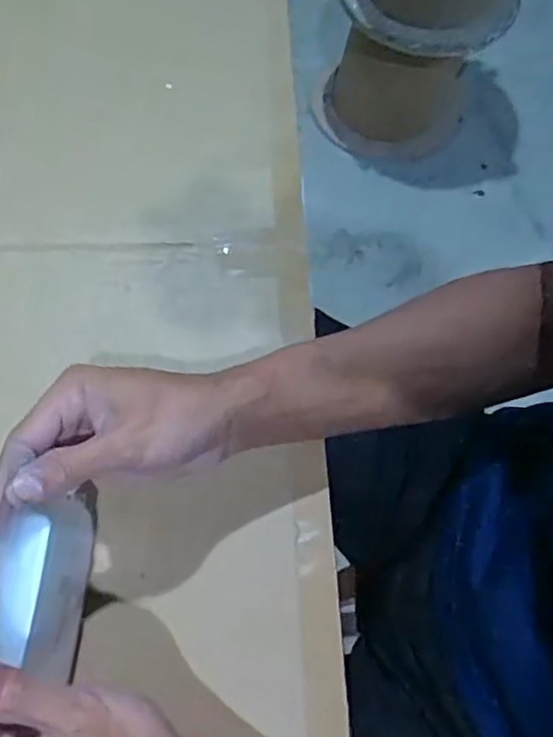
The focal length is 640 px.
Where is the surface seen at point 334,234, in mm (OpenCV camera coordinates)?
(121, -300, 1481)

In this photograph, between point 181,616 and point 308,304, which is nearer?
point 181,616

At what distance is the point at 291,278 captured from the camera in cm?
50.7

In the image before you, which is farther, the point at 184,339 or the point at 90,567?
the point at 184,339

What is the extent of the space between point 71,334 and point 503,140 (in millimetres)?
1507

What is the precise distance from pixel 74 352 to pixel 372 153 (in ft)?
4.24

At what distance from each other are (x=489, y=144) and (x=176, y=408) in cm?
156.1

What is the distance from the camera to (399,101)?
5.915 ft

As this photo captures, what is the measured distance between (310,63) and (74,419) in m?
1.59

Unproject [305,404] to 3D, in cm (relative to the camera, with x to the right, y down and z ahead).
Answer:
(1.5, 2.0, 37.4)

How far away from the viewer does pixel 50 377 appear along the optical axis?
17.55 inches

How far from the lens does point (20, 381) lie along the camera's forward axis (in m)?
0.44

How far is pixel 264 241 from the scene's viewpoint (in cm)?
51.8

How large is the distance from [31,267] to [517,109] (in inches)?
61.75

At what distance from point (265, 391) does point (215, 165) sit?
10.11 inches

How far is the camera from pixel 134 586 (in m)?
0.40

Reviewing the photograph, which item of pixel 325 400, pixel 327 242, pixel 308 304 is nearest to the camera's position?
pixel 325 400

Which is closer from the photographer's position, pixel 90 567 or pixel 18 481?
pixel 18 481

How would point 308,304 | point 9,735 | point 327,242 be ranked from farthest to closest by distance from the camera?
point 327,242 > point 308,304 > point 9,735

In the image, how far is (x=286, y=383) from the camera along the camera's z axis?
1.197 ft

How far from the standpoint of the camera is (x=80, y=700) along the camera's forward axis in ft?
0.90

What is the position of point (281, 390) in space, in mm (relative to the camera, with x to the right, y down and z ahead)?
(1, 12, 364)

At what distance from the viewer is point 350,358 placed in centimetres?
38.6
